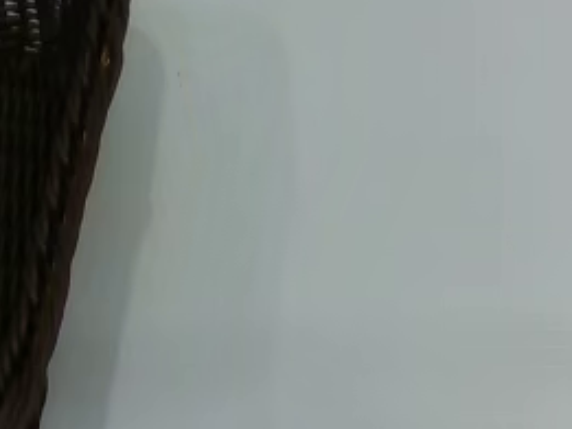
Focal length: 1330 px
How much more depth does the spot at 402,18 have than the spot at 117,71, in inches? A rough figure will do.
5 inches.
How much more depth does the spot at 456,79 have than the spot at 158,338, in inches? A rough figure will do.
3 inches.
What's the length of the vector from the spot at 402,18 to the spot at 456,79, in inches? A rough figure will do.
My estimate is 2 inches.
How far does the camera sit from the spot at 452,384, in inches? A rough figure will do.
21 inches or so.
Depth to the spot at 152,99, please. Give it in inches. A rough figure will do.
Estimated at 24 inches.
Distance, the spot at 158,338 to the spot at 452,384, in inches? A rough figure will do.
Estimated: 5 inches.
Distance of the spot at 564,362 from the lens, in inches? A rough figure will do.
21 inches, roughly.
